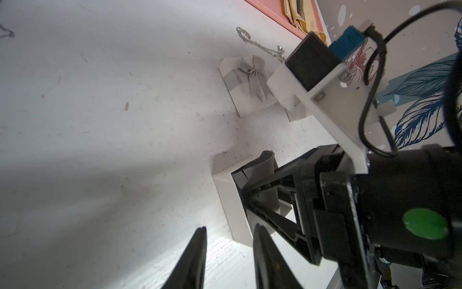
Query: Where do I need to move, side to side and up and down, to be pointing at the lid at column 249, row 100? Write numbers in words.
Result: Right by twenty-six millimetres; up by thirty-six millimetres.
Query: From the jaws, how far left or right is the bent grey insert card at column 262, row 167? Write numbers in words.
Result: Right by thirty-two millimetres.
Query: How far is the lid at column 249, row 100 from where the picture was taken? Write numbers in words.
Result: Two hundred sixteen millimetres.
